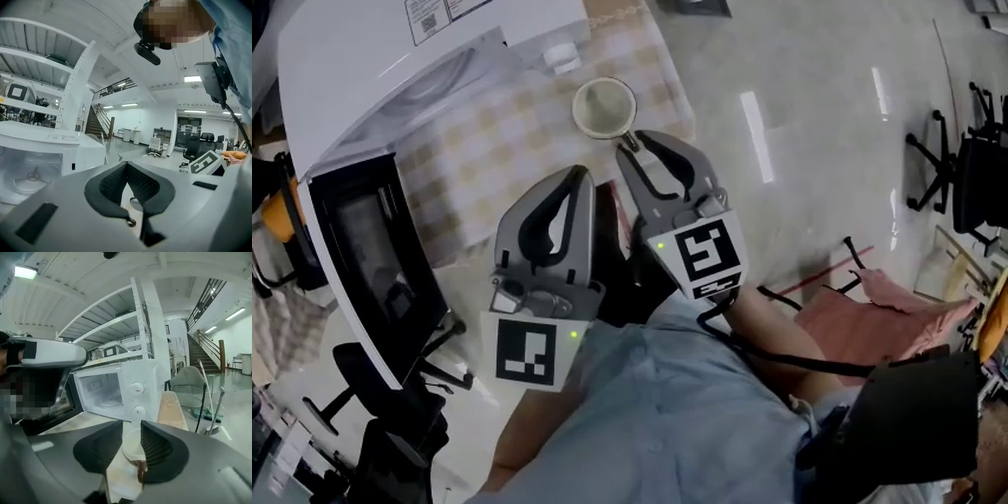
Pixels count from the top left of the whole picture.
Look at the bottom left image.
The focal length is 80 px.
If I'm looking through this camera, how far away is the surface at (x=87, y=339)? Use a full sentence. Answer: The estimated depth of the surface at (x=87, y=339) from the camera is 122.2 cm.
If I'm looking through this camera, how far away is the surface at (x=82, y=383)? Use a full sentence. Answer: The estimated depth of the surface at (x=82, y=383) from the camera is 45.4 cm.
If I'm looking through this camera, how far away is the surface at (x=203, y=384)? Use a full sentence. Answer: The estimated depth of the surface at (x=203, y=384) from the camera is 70.1 cm.
If I'm looking through this camera, how far away is the surface at (x=192, y=421)? Use a full sentence. Answer: The estimated depth of the surface at (x=192, y=421) from the camera is 88.4 cm.
If I'm looking through this camera, how far away is the surface at (x=116, y=334)? Use a full sentence. Answer: The estimated depth of the surface at (x=116, y=334) from the camera is 127.2 cm.
If I'm looking through this camera, how far away is the surface at (x=77, y=382)? Use a full sentence. Answer: The estimated depth of the surface at (x=77, y=382) from the camera is 42.3 cm.
what depth is the surface at (x=187, y=372) at
Use a full sentence. Answer: In camera coordinates, the surface at (x=187, y=372) has a depth of 94.1 cm.
